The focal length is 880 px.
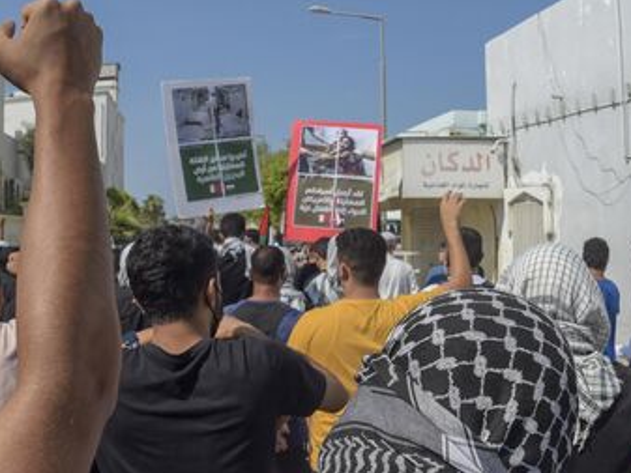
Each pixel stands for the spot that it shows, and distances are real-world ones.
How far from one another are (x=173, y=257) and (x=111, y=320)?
1.91m

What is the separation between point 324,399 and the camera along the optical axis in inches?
115

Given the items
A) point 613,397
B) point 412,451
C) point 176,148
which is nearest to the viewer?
point 412,451

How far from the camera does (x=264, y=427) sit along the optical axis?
108 inches

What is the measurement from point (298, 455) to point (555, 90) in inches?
465

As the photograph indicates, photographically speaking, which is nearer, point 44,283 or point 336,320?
point 44,283

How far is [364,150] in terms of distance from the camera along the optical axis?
27.5ft

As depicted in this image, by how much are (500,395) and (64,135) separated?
70cm

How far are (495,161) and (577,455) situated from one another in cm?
1414

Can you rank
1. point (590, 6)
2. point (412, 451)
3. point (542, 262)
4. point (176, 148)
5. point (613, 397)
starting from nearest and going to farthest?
point (412, 451) → point (613, 397) → point (542, 262) → point (176, 148) → point (590, 6)

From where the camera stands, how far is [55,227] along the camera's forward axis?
102 centimetres

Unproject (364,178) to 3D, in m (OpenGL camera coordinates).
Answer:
(0.45, 0.54, -8.32)

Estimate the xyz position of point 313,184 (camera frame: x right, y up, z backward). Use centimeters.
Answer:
(-2, 49, -827)

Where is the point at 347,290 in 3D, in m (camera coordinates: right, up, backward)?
(0.14, -0.24, -3.90)

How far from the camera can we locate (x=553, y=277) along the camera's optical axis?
10.2 ft

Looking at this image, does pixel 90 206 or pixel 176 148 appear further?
pixel 176 148

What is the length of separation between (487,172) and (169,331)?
13740mm

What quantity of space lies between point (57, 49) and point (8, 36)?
0.07 metres

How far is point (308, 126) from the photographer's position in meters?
8.18

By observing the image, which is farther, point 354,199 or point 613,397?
point 354,199

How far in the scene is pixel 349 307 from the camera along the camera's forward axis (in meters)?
3.61

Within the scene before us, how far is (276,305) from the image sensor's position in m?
4.73

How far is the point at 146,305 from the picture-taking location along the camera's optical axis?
2908mm
